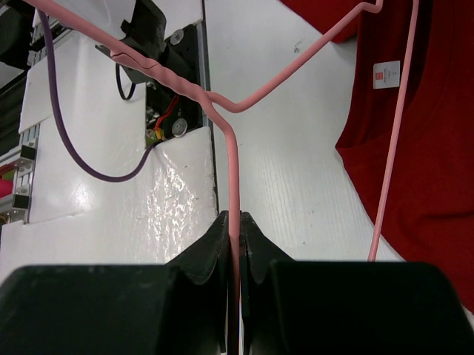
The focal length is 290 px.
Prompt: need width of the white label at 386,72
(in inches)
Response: 1.0 inches

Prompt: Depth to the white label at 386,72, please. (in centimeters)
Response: 29.5 centimeters

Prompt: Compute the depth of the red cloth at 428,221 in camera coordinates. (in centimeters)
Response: 26.1 centimeters

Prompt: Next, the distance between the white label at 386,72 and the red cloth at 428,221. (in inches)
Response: 6.0 inches

